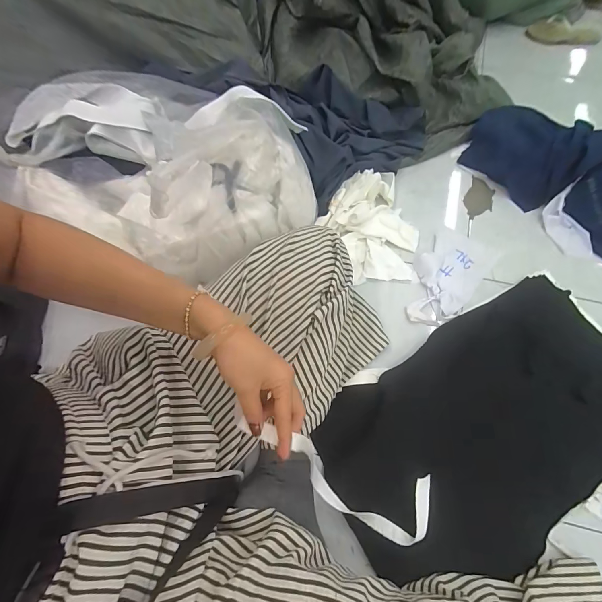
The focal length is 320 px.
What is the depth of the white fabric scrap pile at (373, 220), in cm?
67.8
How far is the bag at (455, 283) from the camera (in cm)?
64.9
